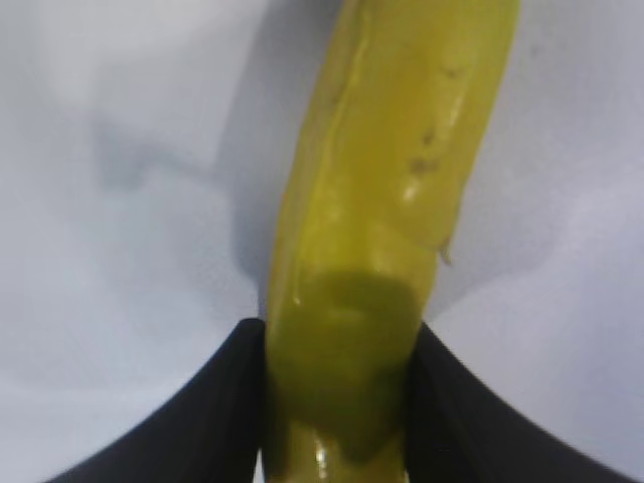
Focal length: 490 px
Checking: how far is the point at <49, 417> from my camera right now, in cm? 14.7 centimeters.
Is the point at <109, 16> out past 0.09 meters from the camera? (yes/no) Yes.
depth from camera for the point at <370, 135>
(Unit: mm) 89 millimeters.
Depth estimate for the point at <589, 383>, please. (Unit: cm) 14.5 centimeters.
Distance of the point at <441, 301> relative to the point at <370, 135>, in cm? 6.5 centimeters.
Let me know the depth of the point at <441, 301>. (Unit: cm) 13.6 centimeters.
